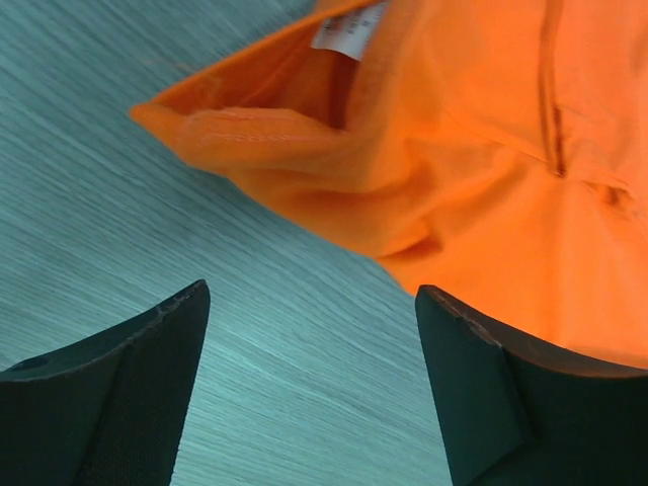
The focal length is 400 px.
(1) Of the two, pixel (x=333, y=181) and pixel (x=246, y=419), which is closest to the camera?
Solution: Pixel (x=333, y=181).
(2) Need depth of pixel (x=474, y=152) from the camera. Give it in centimetres. Round it.
Solution: About 20 centimeters.
(3) Find the depth of pixel (x=603, y=301). Give it in centimetres. Round it.
Solution: About 28 centimeters.
